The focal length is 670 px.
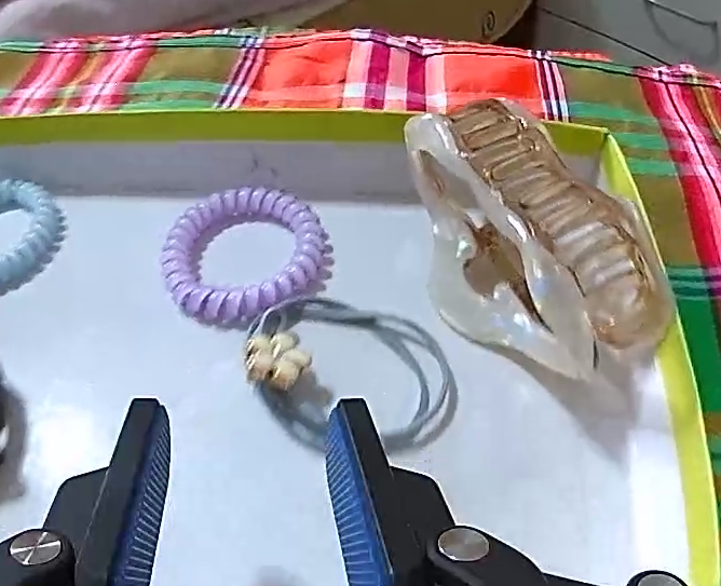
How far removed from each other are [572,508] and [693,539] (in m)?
0.04

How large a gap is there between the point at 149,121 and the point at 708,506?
0.653 ft

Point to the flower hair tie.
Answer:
(356, 383)

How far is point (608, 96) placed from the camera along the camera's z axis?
0.27 meters

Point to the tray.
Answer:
[688, 431]

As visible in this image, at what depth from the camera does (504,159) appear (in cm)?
16.9

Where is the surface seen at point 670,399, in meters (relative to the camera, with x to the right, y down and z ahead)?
(0.078, 0.027, 0.152)

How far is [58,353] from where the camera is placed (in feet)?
0.59

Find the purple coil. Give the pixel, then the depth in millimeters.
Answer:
[245,256], 206 millimeters

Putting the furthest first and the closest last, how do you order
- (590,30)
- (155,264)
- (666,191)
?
(590,30), (666,191), (155,264)

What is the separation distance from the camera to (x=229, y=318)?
0.621 ft

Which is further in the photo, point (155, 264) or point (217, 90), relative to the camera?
point (217, 90)

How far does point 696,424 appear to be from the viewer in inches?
5.40

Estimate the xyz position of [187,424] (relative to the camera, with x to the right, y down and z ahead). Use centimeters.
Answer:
(-4.5, 3.5, 17.0)

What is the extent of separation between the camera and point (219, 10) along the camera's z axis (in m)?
0.51

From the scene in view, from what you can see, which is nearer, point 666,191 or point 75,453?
point 75,453

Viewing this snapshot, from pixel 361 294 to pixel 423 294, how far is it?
19 millimetres

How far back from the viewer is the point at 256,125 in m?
0.21

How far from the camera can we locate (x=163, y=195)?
22.4 cm

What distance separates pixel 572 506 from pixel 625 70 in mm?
210
